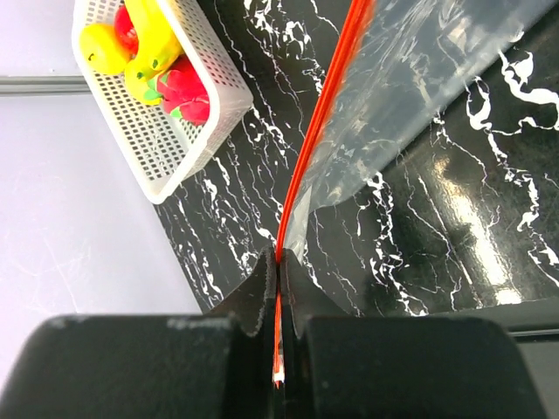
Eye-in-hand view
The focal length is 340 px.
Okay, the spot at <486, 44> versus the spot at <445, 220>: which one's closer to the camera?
The spot at <486, 44>.

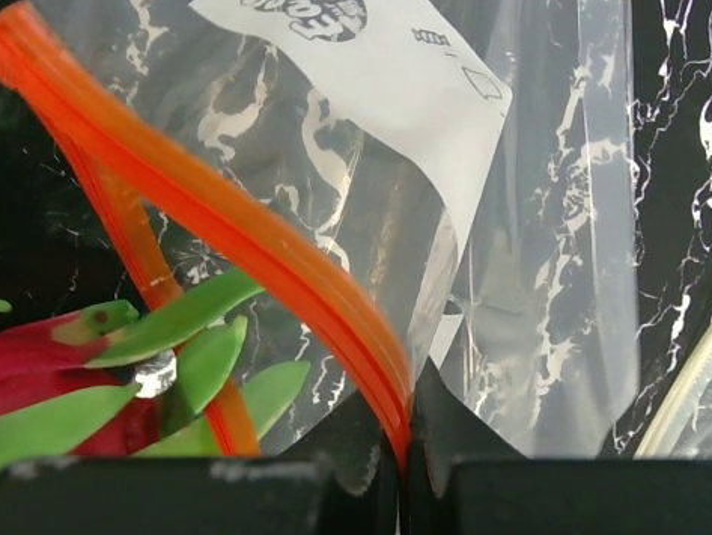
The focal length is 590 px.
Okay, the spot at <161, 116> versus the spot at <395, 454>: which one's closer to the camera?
The spot at <395, 454>.

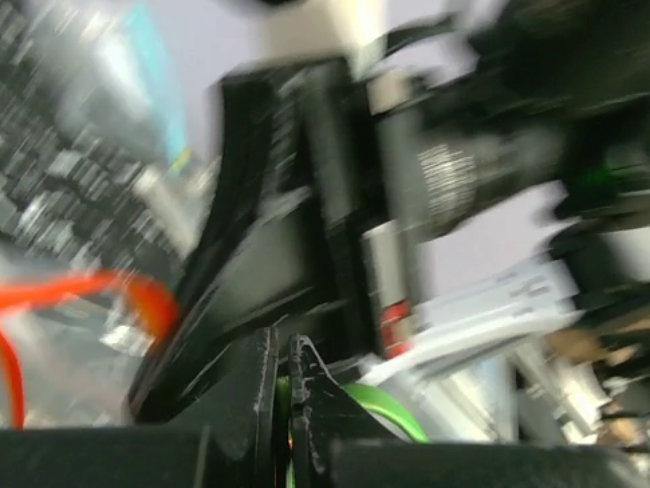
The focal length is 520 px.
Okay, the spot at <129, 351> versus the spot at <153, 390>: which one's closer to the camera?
The spot at <153, 390>.

